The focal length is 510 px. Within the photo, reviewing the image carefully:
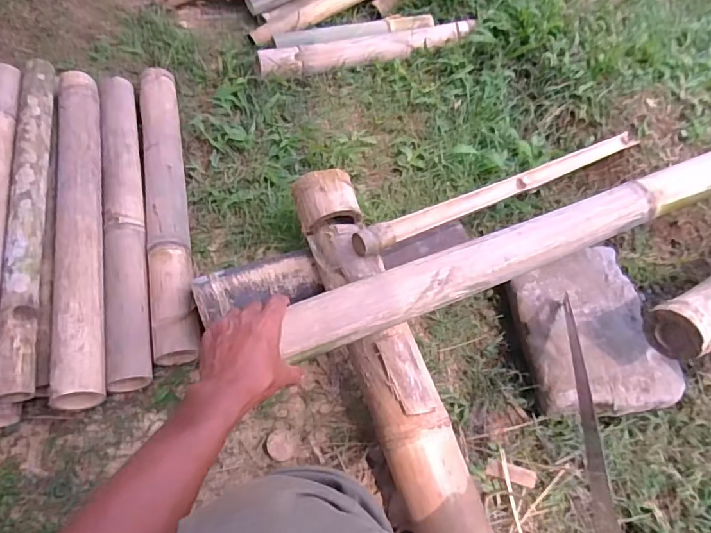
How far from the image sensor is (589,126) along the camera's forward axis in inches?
40.55

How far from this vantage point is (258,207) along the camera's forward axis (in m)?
0.89

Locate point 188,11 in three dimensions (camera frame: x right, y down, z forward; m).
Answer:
(-0.405, -0.620, 1.218)

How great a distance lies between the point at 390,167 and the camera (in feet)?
3.33

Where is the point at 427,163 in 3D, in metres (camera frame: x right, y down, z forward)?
(0.143, -0.204, 0.998)

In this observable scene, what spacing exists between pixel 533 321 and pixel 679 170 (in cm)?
32.3

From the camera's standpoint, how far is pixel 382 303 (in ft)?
1.98

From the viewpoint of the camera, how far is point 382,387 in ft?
2.04

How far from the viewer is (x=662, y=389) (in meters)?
0.68

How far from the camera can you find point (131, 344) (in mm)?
714

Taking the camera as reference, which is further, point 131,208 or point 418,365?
point 131,208

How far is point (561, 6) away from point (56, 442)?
1.32 metres

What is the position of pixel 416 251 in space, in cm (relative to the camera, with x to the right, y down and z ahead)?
(9.7, -2.4, 79.8)

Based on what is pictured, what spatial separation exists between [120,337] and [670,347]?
72.0 cm

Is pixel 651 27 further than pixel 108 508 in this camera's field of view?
Yes

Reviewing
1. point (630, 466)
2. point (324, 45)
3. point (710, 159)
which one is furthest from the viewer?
point (324, 45)

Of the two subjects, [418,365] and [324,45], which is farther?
[324,45]

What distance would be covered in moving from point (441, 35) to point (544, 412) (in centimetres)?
86.9

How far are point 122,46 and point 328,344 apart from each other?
90.8 centimetres

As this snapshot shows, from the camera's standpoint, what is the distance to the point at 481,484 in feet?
2.31

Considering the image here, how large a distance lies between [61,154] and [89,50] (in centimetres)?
41.7

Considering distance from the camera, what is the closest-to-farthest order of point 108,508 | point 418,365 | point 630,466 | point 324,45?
point 108,508, point 418,365, point 630,466, point 324,45

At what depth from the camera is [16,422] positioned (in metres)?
0.67
